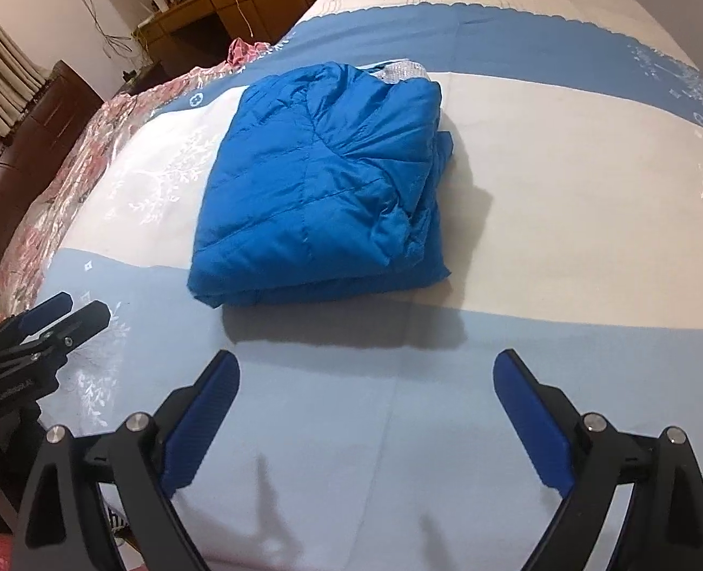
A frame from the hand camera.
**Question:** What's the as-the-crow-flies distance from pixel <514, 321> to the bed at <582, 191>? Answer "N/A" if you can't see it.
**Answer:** I get 0.172 m.

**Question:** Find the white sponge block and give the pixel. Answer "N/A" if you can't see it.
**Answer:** N/A

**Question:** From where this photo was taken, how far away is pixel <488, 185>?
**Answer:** 0.318 m.

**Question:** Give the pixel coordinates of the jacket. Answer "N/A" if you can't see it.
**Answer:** <322, 186>

